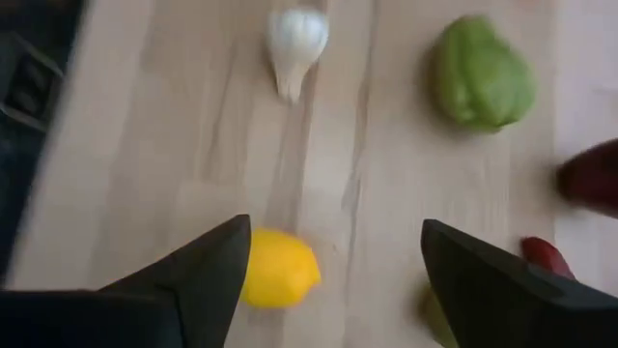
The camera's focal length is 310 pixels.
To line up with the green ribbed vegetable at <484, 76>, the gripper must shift right.
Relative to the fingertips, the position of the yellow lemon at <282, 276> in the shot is lower.
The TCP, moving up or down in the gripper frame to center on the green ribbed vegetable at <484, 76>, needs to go 43 millimetres up.
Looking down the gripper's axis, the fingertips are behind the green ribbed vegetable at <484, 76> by 143 millimetres.
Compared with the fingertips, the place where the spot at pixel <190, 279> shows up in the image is lower.
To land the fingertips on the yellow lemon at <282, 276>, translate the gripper 29 millimetres to the left, 70 millimetres down and 61 millimetres forward.
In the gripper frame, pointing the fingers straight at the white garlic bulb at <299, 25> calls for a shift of 20 millimetres to the left and 78 millimetres up.
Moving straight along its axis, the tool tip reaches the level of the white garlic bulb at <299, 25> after 153 millimetres.
